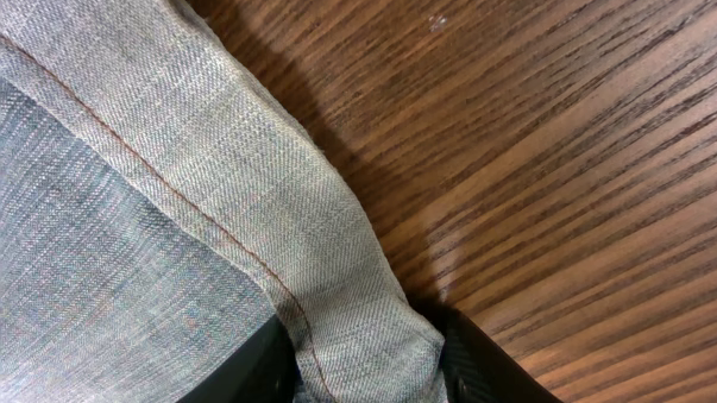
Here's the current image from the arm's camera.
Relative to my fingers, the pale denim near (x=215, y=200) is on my left.
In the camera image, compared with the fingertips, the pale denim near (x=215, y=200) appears higher.
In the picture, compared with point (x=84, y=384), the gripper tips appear higher.
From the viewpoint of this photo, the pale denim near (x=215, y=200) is 7.6 cm away.
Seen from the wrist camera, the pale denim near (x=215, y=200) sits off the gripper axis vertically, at 3.7 cm up.
